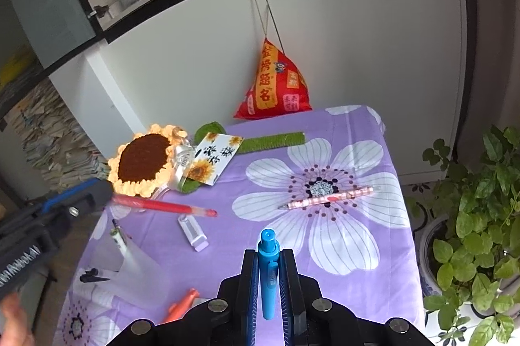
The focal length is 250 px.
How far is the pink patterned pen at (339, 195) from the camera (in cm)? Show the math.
Physical span ~ 13.4 cm
Endpoints: (279, 208), (373, 189)
Apparent span = sqrt((373 - 279)**2 + (208 - 189)**2) = 96 px
Depth = focal length * physical span / apparent span = 250 * 13.4 / 96 = 34.9 cm
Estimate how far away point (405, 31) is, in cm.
48.1
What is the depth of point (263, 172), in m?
0.413
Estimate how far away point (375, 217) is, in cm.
29.8
